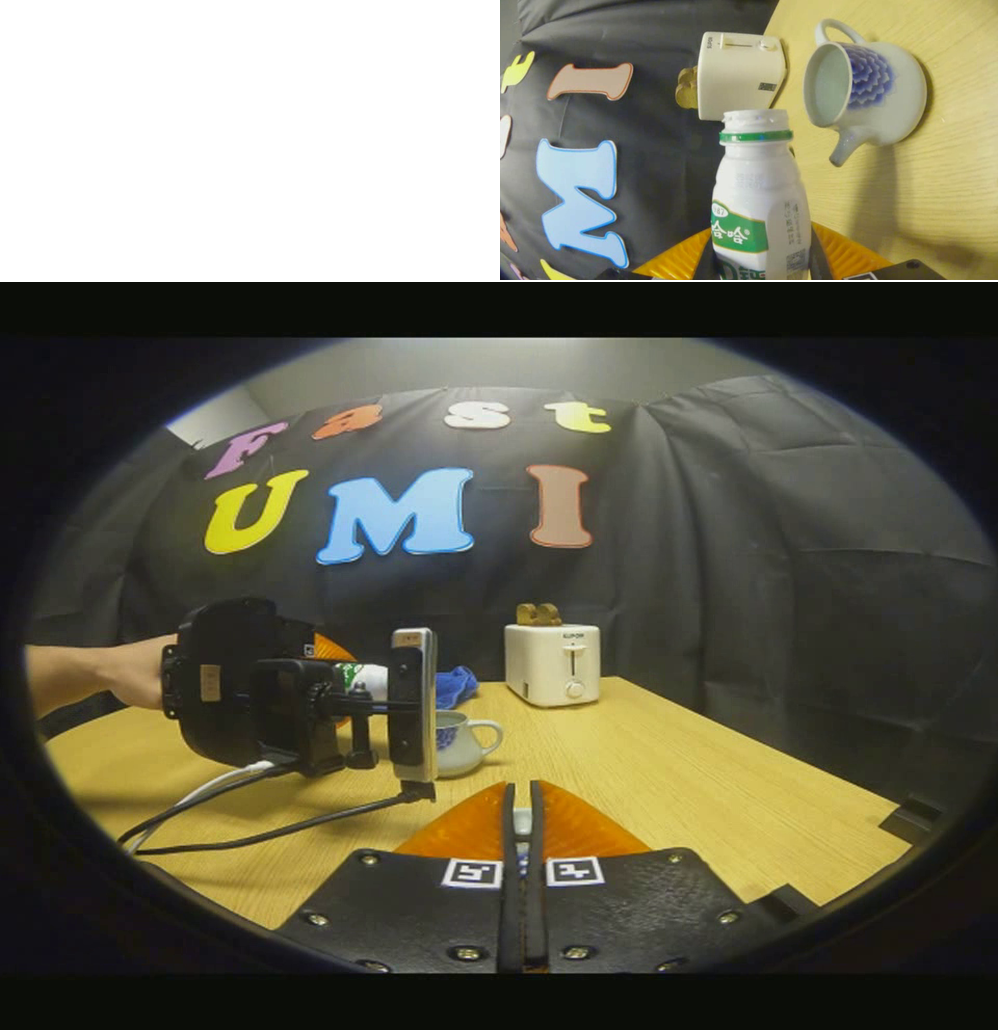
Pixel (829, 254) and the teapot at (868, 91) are 111 mm apart.
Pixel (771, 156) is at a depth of 100 mm.
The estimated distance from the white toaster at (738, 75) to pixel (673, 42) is 409 mm.
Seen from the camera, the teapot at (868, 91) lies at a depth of 114 mm.
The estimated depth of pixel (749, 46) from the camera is 372 mm.
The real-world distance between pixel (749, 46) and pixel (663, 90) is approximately 312 mm.
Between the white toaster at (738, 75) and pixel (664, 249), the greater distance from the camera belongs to pixel (664, 249).
